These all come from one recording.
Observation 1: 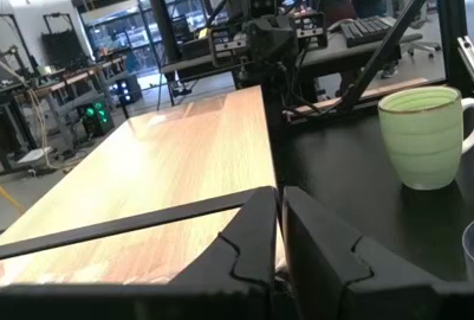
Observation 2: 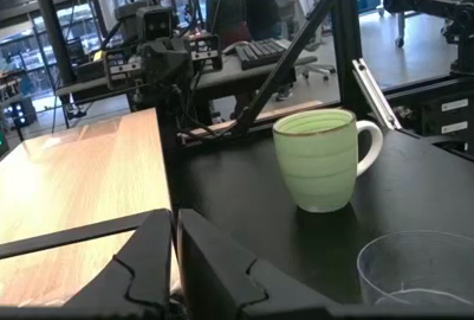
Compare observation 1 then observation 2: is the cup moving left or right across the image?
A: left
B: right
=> A
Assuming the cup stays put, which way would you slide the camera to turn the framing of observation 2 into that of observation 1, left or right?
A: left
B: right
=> A
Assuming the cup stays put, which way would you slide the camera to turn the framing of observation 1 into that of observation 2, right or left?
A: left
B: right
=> B
